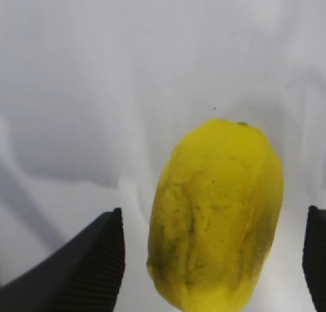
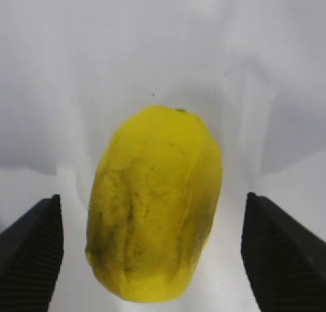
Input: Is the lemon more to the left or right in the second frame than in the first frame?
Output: left
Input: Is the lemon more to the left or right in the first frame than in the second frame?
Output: right
